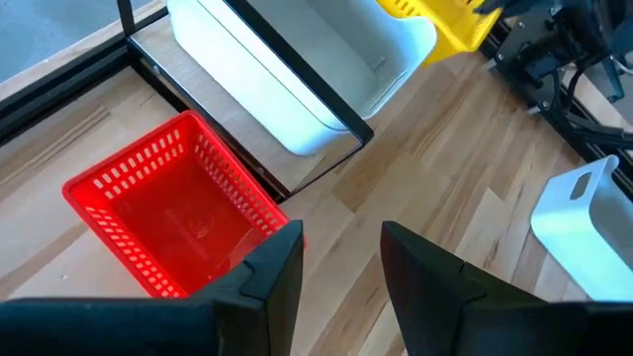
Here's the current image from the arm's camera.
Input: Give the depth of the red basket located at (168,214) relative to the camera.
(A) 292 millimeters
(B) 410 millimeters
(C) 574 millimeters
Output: A
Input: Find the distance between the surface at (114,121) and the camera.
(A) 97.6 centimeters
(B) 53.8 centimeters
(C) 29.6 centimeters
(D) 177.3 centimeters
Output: C
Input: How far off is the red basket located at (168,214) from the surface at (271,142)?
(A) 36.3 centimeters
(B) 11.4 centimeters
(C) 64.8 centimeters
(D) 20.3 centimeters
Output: B
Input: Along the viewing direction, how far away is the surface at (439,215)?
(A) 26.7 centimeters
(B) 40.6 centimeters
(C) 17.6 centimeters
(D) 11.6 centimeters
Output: B
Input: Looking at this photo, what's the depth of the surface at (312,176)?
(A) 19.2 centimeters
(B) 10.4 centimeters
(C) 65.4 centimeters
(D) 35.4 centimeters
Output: D
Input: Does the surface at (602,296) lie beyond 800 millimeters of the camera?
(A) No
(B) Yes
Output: A
